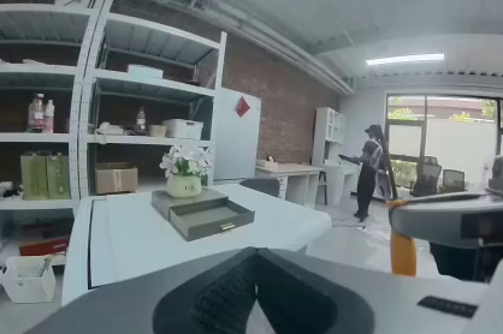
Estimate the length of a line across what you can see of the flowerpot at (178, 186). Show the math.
Real span: about 12.4 cm
Edges: (166, 186), (201, 186)
Apparent span = 201 - 166 = 35 px
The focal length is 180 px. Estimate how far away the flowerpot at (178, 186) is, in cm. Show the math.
Distance = focal length * real span / apparent span = 180 * 12.4 / 35 = 63.8 cm
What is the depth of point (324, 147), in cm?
348.1
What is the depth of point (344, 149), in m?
4.379
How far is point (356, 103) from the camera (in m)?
4.147
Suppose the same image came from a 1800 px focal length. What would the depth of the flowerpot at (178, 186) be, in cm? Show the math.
Distance = focal length * real span / apparent span = 1800 * 12.4 / 35 = 637.7 cm
